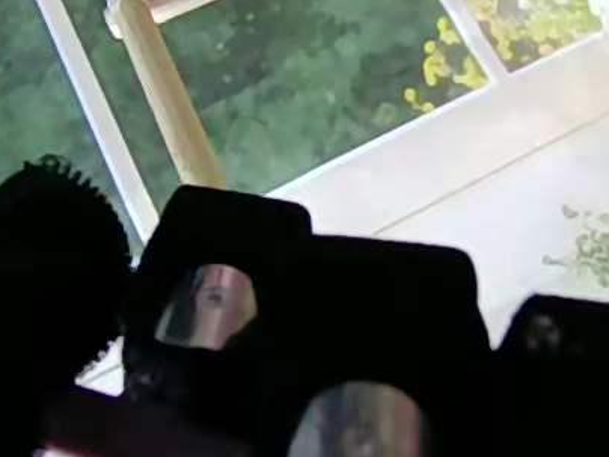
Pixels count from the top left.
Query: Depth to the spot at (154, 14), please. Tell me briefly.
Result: It's about 36.5 centimetres away.
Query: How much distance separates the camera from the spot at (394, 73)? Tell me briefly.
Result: Roughly 48.5 centimetres from the viewpoint.
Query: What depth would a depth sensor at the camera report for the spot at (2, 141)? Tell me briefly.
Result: The depth is 46.7 centimetres.
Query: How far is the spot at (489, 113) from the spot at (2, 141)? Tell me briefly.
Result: About 28.3 centimetres.
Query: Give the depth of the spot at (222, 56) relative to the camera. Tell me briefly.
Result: It's roughly 48.1 centimetres from the lens.
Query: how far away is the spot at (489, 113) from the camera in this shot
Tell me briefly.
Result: That's 48.5 centimetres.
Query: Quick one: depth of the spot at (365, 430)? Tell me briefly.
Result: 6.7 centimetres from the camera.
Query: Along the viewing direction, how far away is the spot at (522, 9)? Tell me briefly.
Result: 50.0 centimetres or so.
